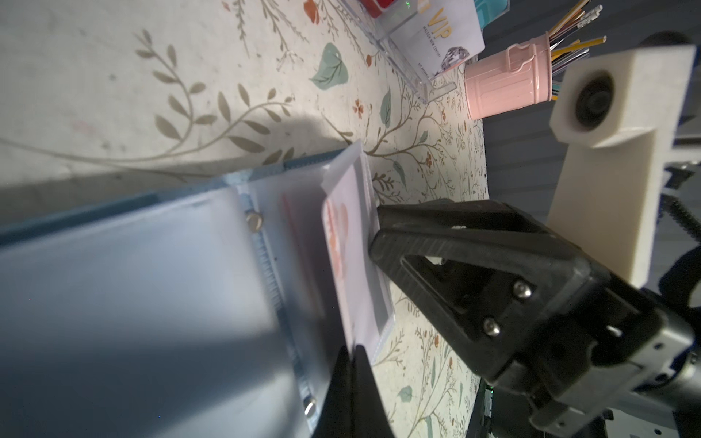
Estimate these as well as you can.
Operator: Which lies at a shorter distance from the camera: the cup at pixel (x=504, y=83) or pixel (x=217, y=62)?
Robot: It looks like pixel (x=217, y=62) is nearer.
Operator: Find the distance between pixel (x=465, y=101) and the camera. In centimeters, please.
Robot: Somewhere near 41.6 cm.
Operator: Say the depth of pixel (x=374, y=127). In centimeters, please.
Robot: I'd say 16.2 cm.
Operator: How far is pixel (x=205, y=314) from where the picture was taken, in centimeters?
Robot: It's 7.0 cm away.
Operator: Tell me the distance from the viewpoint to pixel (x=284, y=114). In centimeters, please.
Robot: That's 10.1 cm.
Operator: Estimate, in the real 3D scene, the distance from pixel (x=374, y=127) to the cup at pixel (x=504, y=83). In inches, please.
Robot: My estimate is 13.9 in.
